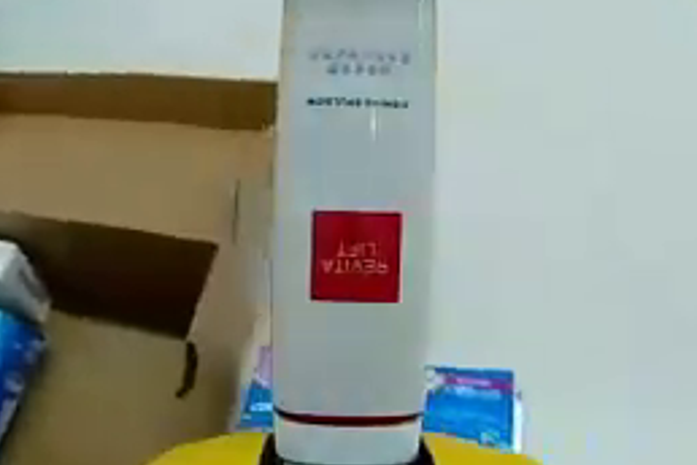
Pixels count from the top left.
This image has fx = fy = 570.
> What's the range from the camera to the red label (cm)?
9.5 centimeters
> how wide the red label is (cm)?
1.4 centimeters
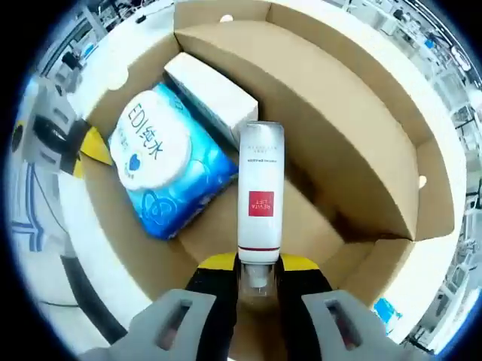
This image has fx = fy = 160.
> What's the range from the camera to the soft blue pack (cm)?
10.2 centimeters
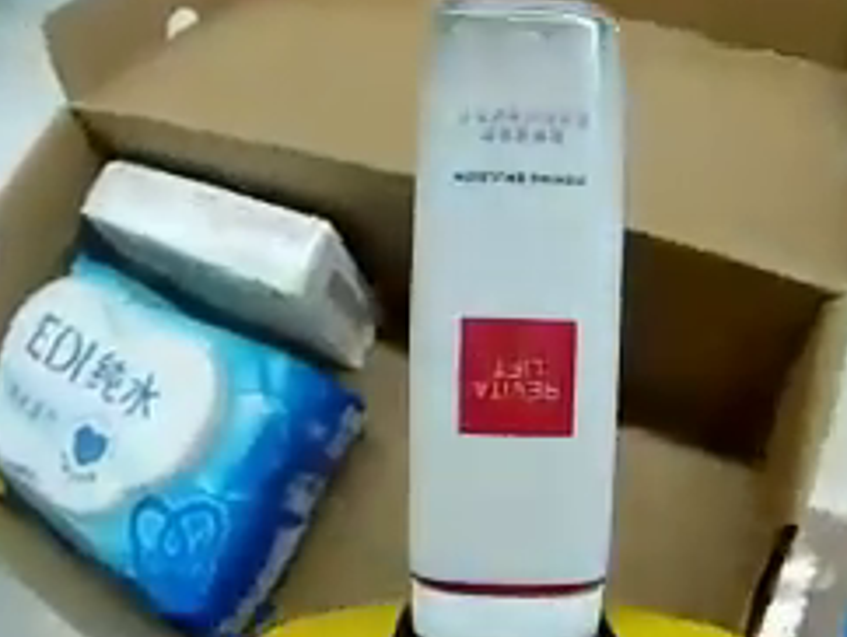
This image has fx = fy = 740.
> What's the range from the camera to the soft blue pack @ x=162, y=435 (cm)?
21.1 centimeters
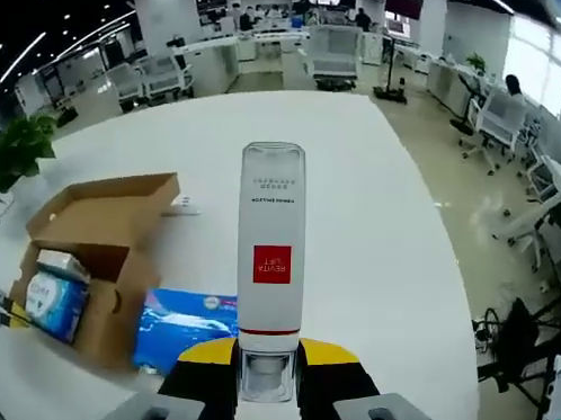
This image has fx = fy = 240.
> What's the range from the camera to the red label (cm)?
9.4 centimeters
